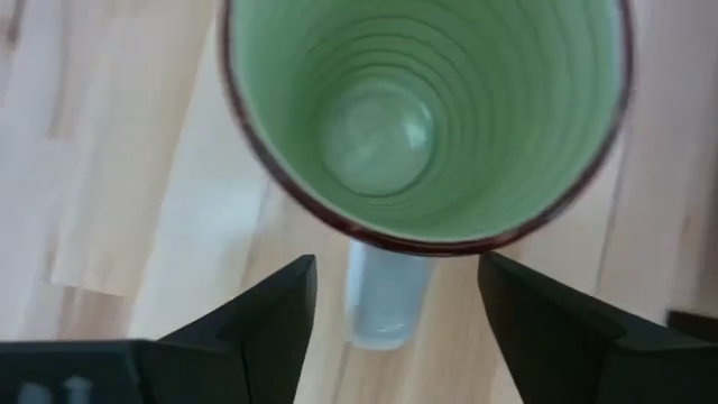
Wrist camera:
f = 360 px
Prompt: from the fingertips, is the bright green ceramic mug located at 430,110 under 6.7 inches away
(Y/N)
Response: Y

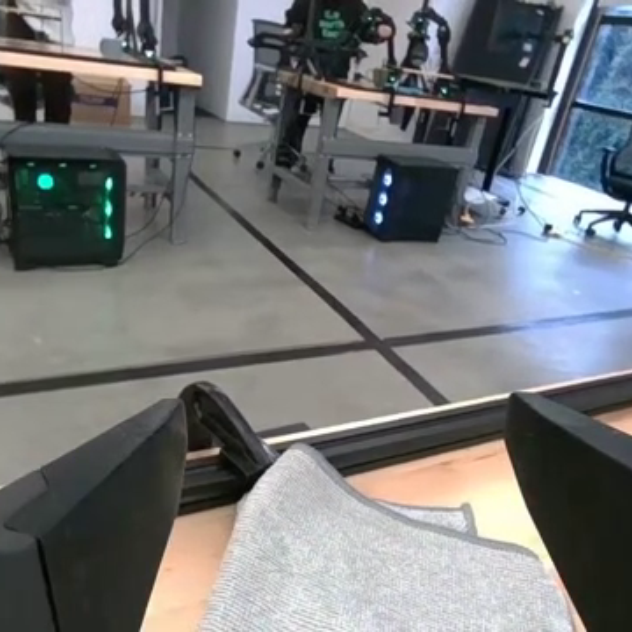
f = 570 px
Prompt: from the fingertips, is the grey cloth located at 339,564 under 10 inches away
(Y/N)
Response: Y

